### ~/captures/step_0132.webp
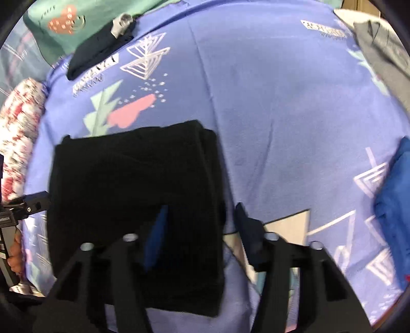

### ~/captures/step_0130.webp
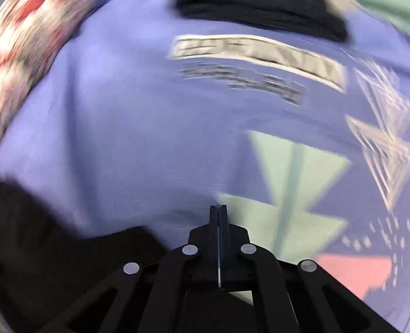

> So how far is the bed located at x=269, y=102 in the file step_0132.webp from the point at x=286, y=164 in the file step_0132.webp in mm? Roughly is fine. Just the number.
76
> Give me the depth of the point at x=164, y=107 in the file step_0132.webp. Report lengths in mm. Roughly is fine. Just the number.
182
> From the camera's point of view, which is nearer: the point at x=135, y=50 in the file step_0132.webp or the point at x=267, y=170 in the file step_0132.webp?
point at x=267, y=170 in the file step_0132.webp
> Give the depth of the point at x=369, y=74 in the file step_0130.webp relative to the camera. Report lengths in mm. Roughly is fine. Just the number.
120
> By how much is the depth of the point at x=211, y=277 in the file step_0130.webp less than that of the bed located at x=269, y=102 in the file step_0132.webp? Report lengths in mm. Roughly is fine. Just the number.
88
